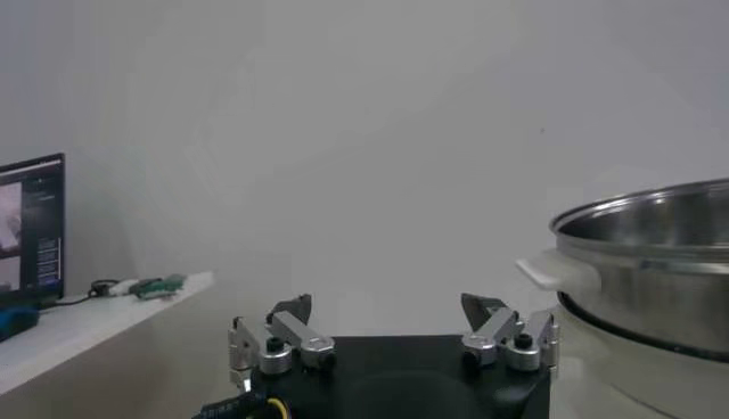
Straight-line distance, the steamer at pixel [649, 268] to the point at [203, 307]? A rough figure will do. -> 71 cm
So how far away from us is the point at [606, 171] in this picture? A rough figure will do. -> 60 cm
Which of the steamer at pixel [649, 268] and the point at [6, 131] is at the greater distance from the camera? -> The point at [6, 131]
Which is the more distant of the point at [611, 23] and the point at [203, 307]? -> The point at [203, 307]
